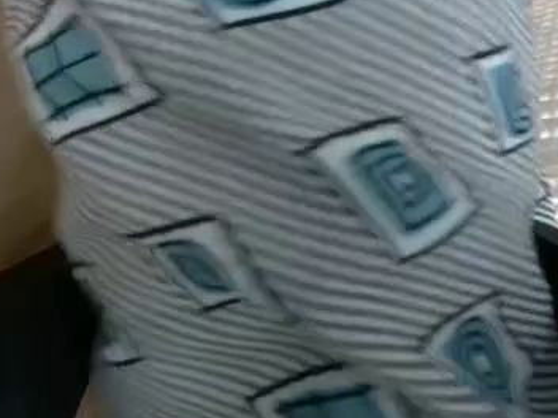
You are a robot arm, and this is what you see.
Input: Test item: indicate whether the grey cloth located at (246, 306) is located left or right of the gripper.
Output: left
